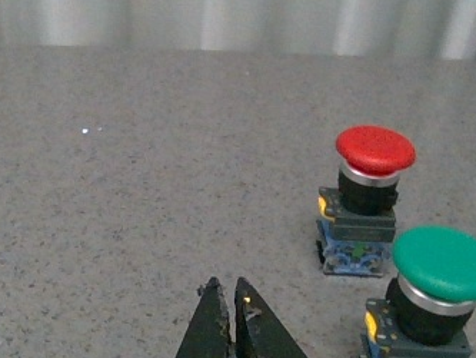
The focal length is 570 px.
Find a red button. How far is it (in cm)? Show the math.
Location: (376, 151)
Edges: (338, 151), (415, 151)
Size in pixels = 415 - 338 = 77 px
True size ≈ 3.7 cm
Distance = focal length · true size / size in pixels = 570 · 3.7 / 77 = 27.4 cm
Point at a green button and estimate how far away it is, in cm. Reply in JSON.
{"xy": [446, 262], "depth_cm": 20.3}
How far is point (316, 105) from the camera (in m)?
0.51
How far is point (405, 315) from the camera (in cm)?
21.5
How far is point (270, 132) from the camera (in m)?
0.46
